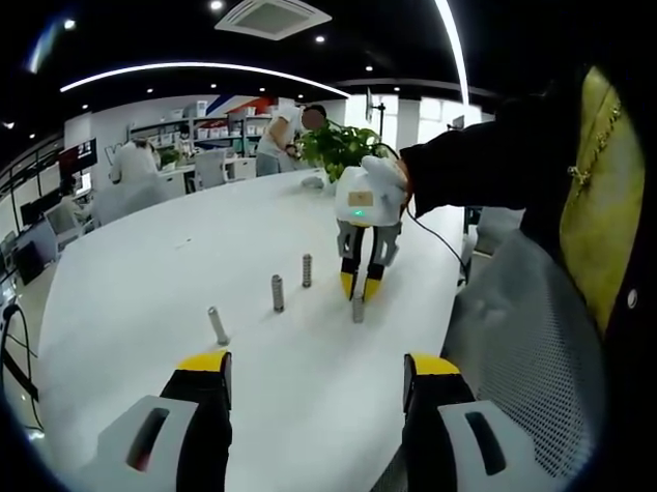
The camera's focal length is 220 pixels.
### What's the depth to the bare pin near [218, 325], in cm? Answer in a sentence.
I'd estimate 22 cm.

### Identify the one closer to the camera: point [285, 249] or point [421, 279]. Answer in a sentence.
Point [421, 279] is closest.

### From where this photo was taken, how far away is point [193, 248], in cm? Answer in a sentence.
The depth is 45 cm.

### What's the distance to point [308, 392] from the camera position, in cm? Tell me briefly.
Depth: 19 cm.

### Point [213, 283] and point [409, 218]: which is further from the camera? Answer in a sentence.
Point [409, 218] lies farther out.

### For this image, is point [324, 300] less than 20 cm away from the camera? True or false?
false

